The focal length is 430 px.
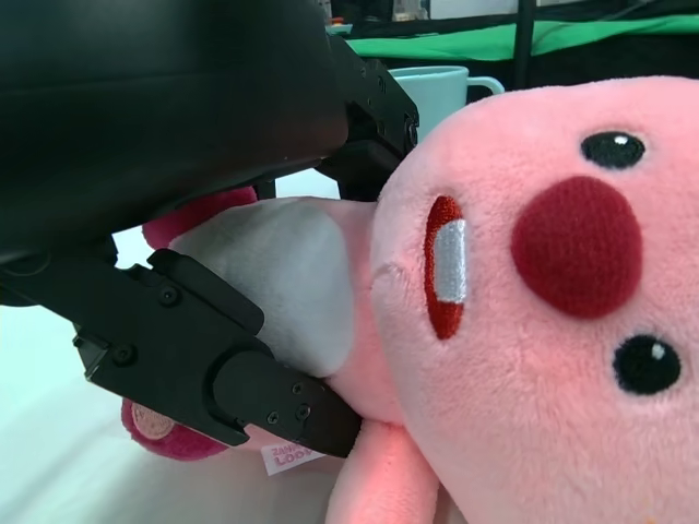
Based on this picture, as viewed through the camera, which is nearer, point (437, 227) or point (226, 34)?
point (226, 34)

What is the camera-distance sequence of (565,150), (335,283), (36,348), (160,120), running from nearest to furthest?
(160,120)
(565,150)
(335,283)
(36,348)

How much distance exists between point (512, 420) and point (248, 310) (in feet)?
0.189

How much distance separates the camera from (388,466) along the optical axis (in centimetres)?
10.1

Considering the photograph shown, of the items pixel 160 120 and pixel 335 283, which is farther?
pixel 335 283

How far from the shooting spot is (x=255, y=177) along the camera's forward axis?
7.9 cm

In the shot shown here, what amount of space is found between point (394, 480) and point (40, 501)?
0.389 feet

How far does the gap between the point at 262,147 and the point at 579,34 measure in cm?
72.6

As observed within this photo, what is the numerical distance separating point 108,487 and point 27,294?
0.105 m

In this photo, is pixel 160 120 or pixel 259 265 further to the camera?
pixel 259 265

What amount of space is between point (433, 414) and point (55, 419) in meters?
0.159

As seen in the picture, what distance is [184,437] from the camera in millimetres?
103

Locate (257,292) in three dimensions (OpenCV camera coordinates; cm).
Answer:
(-2.4, 0.7, 10.5)

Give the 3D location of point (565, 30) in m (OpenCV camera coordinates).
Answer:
(0.319, -0.354, 0.652)

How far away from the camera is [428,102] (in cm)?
28.1

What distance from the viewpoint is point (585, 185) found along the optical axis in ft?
0.254

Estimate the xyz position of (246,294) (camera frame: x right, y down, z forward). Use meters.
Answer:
(-0.027, 0.008, 0.105)

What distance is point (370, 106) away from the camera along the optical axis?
0.117m

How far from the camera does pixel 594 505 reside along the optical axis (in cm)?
6.9

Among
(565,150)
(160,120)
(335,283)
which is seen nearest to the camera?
(160,120)

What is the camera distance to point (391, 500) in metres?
0.096

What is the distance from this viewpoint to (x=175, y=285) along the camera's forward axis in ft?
0.271
